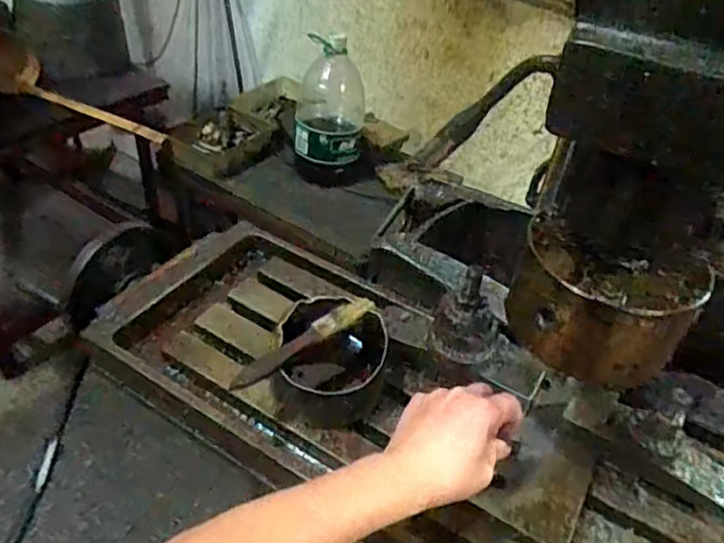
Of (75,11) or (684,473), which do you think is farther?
(75,11)

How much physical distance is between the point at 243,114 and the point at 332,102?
36.5 cm

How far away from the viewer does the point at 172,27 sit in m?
2.06

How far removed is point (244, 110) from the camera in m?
1.79

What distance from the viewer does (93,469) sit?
1512mm

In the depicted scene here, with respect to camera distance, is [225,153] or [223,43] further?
[223,43]

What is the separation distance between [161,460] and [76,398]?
276mm

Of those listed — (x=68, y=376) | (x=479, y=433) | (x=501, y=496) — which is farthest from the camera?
(x=68, y=376)

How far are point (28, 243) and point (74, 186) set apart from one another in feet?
0.92

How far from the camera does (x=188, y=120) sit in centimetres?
223.6

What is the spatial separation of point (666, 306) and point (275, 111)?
5.233ft

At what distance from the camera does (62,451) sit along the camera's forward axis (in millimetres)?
1478

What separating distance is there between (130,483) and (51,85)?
1.03 metres

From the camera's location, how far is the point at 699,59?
0.899 ft

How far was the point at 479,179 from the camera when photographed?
1.86m

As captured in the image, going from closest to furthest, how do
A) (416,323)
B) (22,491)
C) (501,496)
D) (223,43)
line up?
(501,496), (416,323), (22,491), (223,43)

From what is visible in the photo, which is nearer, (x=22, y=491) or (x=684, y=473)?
(x=684, y=473)

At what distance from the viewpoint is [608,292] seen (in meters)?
0.38

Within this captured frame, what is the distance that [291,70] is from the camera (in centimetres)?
214.6

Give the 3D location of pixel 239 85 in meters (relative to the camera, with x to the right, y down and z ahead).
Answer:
(-0.445, -0.677, 2.198)

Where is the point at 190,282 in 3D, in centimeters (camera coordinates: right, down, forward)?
(-19.3, 1.2, 68.2)

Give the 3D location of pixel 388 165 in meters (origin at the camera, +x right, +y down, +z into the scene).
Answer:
(0.074, -0.295, 1.673)

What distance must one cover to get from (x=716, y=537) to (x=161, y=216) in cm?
177.9
